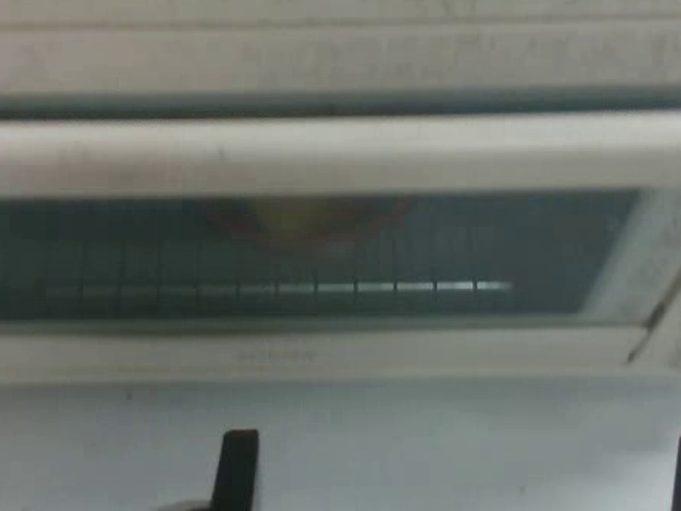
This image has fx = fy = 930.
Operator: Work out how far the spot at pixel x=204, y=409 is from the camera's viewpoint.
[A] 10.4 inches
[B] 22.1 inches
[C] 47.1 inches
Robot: [B]
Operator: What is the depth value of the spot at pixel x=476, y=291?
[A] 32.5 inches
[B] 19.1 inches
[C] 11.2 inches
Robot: [B]
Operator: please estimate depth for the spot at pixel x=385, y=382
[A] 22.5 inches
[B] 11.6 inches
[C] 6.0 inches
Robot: [A]
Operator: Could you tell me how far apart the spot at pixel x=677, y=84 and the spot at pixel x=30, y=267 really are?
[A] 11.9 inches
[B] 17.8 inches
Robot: [A]
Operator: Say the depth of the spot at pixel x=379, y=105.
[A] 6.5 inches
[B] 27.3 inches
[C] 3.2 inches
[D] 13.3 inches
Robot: [D]
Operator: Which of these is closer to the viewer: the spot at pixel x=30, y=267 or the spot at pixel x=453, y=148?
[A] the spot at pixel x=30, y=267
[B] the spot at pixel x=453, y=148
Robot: [B]
